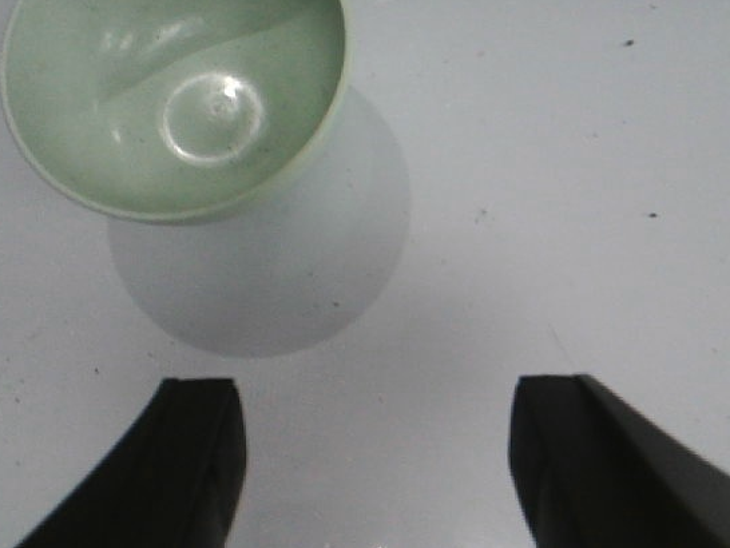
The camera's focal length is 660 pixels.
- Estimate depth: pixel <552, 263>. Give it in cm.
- 28.3cm
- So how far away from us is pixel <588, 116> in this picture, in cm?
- 29.7cm
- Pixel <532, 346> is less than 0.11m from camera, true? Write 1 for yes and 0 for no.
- 0
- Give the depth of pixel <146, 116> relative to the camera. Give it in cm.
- 31.1cm
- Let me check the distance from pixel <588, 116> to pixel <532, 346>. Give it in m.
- 0.108m
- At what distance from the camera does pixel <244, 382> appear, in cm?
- 28.0cm
